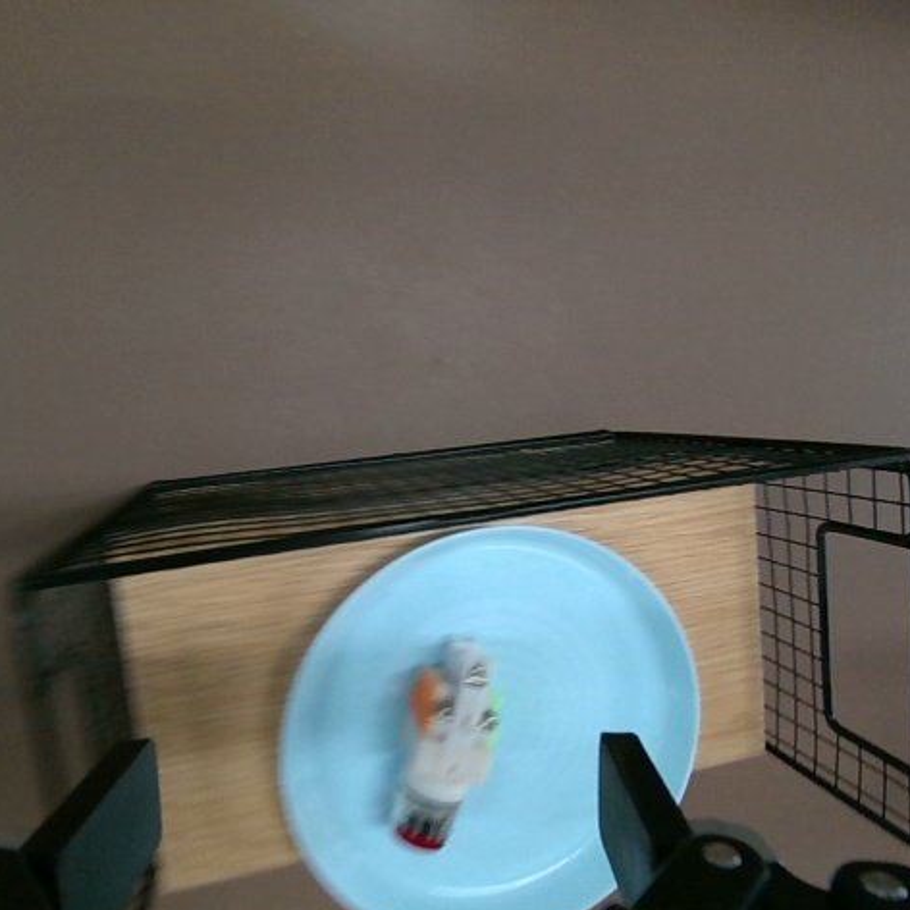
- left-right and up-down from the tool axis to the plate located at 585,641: 81 mm right; 31 mm down.
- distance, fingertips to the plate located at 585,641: 196 mm.
